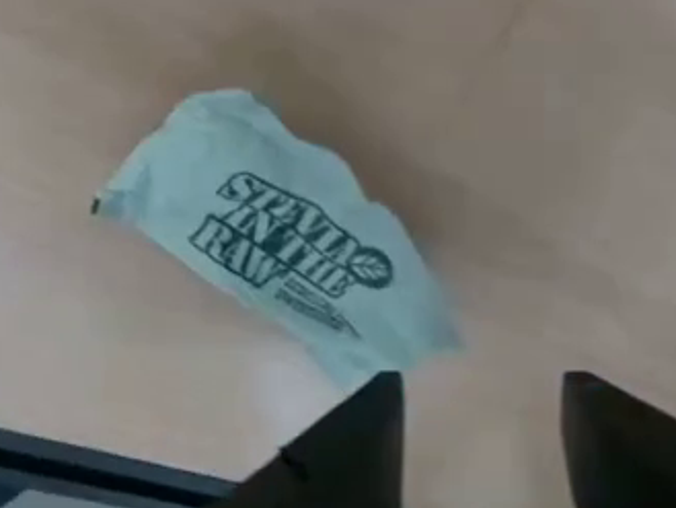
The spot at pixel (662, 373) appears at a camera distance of 149 mm.
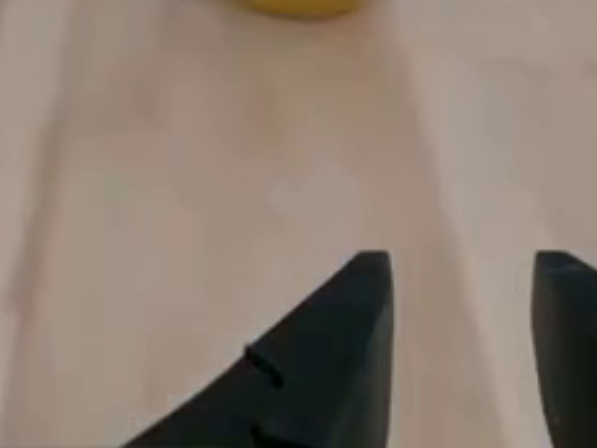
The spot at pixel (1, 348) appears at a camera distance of 352 mm.
